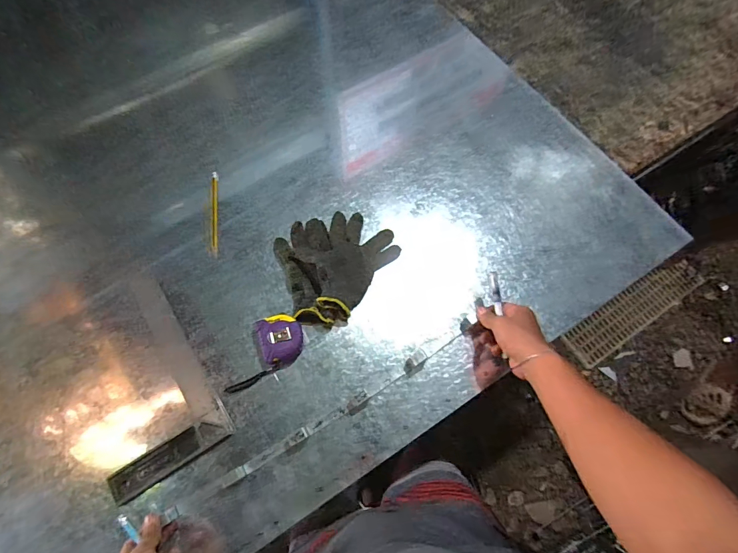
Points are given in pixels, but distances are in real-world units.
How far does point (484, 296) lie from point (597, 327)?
1.002 metres

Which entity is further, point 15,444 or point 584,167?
point 584,167

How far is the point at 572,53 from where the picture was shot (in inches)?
33.87

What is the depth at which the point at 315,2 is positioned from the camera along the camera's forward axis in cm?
142.4

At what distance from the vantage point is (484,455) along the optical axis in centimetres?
128.2

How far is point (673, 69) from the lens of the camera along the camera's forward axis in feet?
2.748

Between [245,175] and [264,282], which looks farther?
[245,175]

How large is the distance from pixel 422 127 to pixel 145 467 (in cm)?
75.5

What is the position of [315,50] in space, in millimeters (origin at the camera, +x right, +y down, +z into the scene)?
(-211, -861, 1520)

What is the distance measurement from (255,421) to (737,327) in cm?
172.6

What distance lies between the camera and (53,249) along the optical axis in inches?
59.35

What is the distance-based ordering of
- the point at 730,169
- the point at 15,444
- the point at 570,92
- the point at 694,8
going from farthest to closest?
the point at 730,169 > the point at 694,8 > the point at 570,92 > the point at 15,444

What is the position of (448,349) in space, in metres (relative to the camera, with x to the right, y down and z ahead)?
(0.124, 0.118, 0.625)

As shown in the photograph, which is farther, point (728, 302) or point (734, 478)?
point (728, 302)

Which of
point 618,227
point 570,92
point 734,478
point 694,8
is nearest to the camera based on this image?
point 618,227

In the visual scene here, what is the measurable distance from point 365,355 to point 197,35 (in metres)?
1.516

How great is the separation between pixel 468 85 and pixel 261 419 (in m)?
0.743

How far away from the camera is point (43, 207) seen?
1.466 metres

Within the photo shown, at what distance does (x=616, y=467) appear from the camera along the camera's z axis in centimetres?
35.5

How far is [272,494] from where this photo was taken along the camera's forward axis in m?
0.532

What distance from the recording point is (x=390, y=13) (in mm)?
894

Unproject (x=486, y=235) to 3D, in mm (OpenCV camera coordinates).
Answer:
(201, -70, 698)

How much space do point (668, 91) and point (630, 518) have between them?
32.39 inches
